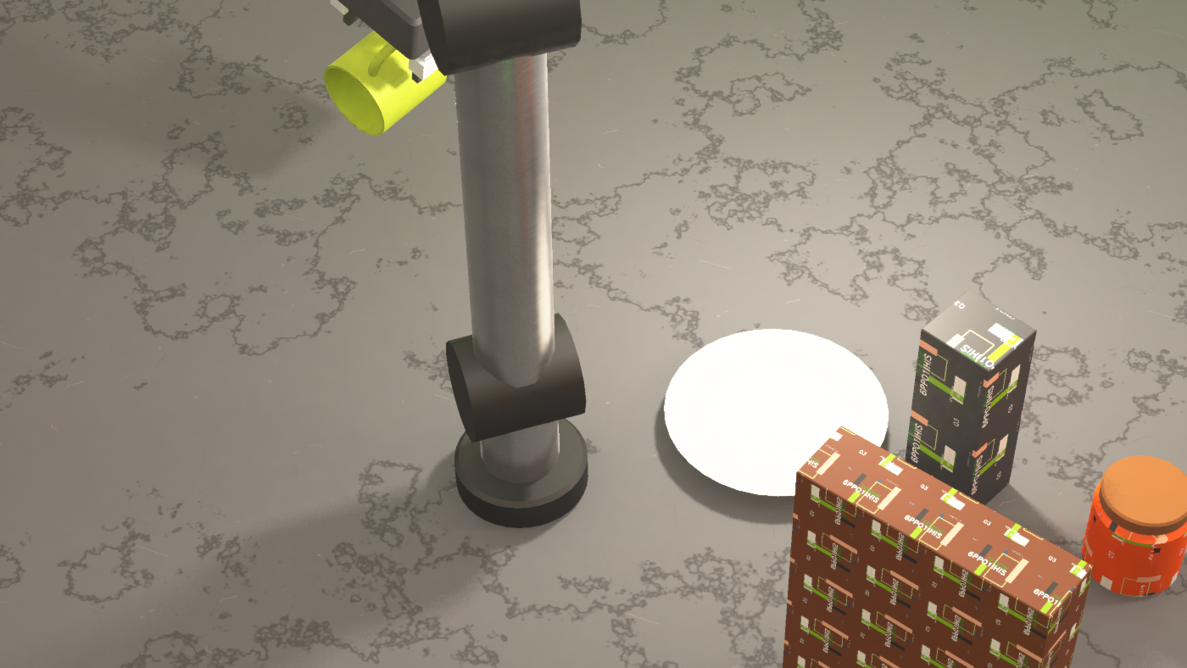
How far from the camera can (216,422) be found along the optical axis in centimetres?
198.4

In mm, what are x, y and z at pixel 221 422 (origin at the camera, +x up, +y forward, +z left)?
(-80, 1984, 335)

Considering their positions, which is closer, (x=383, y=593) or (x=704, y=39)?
(x=383, y=593)

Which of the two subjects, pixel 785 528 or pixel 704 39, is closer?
pixel 785 528

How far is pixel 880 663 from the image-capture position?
5.423ft

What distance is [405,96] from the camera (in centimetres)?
209.0

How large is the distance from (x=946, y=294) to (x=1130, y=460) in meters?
0.32

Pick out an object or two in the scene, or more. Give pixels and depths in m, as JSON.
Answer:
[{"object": "plate", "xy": [769, 406], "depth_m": 1.978}, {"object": "mug", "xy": [376, 85], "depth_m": 2.069}]

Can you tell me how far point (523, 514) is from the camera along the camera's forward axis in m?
1.87

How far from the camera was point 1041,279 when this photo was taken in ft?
6.85

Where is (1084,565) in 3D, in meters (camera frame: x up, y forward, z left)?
(-0.159, 1.512, -0.338)

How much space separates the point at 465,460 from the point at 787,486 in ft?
0.92

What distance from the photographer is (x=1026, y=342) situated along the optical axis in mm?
1772

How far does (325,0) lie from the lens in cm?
240.8

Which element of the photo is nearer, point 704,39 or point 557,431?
point 557,431

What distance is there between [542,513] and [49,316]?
540 millimetres

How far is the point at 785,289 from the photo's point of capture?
6.841ft

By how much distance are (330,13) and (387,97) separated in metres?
0.35
